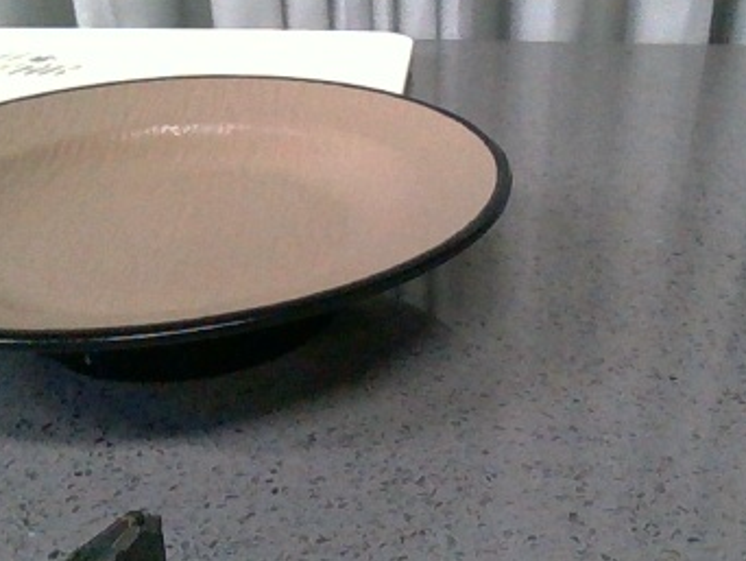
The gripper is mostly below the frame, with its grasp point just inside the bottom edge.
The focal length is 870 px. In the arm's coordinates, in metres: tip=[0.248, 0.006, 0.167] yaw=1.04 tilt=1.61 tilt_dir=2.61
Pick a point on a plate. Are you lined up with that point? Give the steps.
Plate: at (147, 204)
Going straight down, the gripper lands: below the image
Offset right in the image ≈ -0.118 m
Offset up in the image ≈ 0.239 m
Image right, in the arm's axes = (cos(yaw), sin(yaw)) = (cos(1.04), sin(1.04)) = (0.506, 0.862)
Image up, in the arm's axes = (-sin(yaw), cos(yaw)) = (-0.862, 0.506)
Move = offset right · image right + offset up · image up = -0.118 · (0.506, 0.862) + 0.239 · (-0.862, 0.506) = (-0.266, 0.019) m
New position = tip + move = (0.248, 0.006) + (-0.266, 0.019) = (-0.018, 0.025) m
Length of the move = √((-0.266)² + 0.019²) = 0.267 m
Lined up (within 0.02 m)? 0.267 ≥ 0.02, so no
